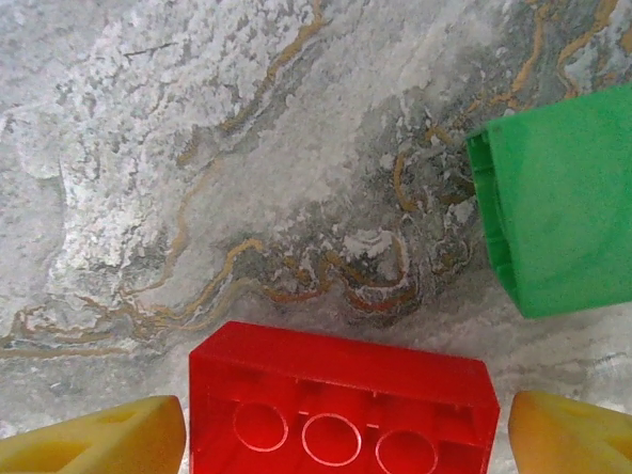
**Question:** Looking from the bottom of the picture upward, is the red lego @ (347,424) seen later than the larger block @ (580,176)?
**Answer:** No

**Question:** If the image is turned a quarter turn clockwise, does the larger block @ (580,176) end up higher or lower than the red lego @ (347,424)?
**Answer:** Lower

**Question:** A vertical partition drawn in the image halfway between the larger block @ (580,176) and the red lego @ (347,424) splits the picture in two. Which part holds the red lego @ (347,424): left or right?
**Answer:** Left

**Question:** If a fog effect that thickens with distance were added to this image, which of the larger block @ (580,176) or the red lego @ (347,424) would look more washed out?
**Answer:** The red lego

